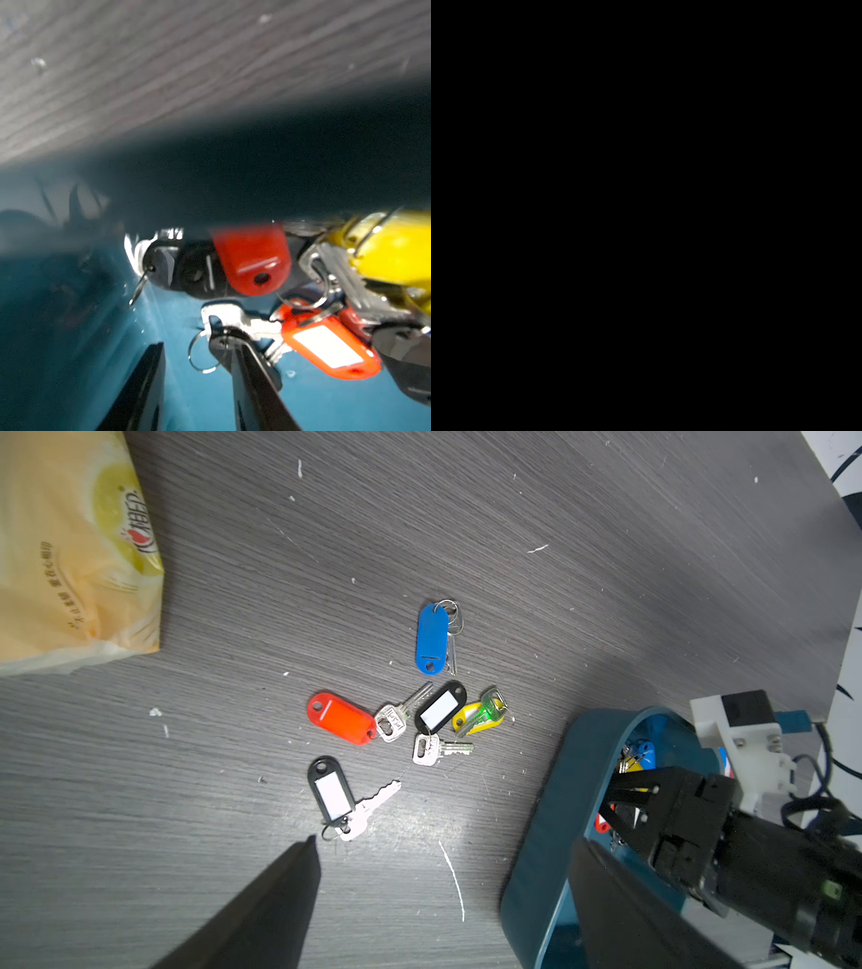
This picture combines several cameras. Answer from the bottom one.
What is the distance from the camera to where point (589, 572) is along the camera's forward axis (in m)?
0.284

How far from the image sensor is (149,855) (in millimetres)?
176

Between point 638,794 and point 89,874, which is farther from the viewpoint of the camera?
point 638,794

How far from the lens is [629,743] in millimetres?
313

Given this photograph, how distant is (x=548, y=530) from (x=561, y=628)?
8.0cm

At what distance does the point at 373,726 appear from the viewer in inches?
8.54

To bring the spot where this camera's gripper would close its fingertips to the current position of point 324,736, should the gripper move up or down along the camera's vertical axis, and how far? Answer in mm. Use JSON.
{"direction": "up", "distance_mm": 21}

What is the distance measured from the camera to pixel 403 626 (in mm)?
221

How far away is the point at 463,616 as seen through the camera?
239 millimetres

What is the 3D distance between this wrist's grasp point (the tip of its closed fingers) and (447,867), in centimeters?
18.2

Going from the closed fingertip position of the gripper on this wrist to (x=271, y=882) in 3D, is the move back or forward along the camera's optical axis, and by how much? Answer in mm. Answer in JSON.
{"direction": "back", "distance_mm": 22}

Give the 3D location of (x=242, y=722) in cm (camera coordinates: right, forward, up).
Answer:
(-12.2, 18.8, -1.8)

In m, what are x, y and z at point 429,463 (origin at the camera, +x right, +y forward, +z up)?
(-0.005, 0.217, 0.154)

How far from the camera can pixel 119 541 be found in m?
0.145

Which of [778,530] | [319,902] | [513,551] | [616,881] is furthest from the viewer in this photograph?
[778,530]

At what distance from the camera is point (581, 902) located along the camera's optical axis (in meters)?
0.090

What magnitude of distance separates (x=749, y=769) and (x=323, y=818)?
0.293 meters

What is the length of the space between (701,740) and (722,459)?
33.5 centimetres

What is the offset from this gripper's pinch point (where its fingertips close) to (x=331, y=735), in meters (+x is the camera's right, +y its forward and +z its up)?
(-0.073, 0.114, 0.021)

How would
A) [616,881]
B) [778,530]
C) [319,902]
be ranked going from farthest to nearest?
[778,530] → [319,902] → [616,881]

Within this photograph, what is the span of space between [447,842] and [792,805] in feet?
0.725

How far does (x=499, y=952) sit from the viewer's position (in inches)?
11.18

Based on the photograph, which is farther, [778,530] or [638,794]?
[778,530]

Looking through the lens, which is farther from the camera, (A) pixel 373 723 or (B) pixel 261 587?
(A) pixel 373 723

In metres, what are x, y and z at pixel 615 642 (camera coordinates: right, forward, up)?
(0.179, 0.304, 0.046)

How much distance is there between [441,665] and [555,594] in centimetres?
12.8

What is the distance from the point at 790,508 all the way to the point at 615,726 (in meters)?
0.474
